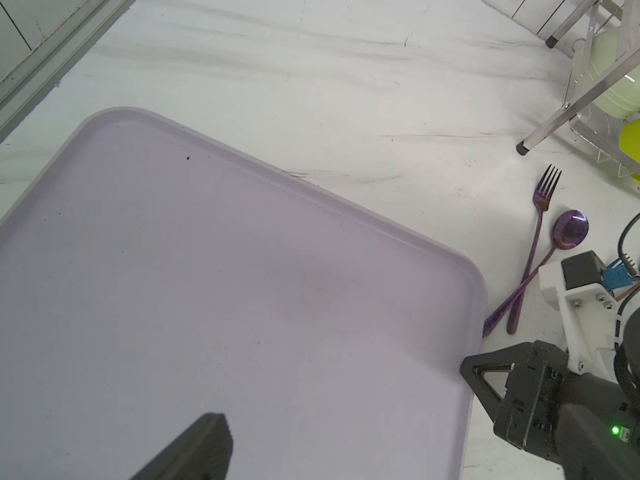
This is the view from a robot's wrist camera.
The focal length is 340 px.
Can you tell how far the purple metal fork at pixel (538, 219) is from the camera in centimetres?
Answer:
38 cm
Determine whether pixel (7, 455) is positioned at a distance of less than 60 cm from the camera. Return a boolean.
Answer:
true
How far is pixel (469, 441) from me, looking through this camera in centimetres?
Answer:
30 cm
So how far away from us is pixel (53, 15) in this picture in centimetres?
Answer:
36 cm
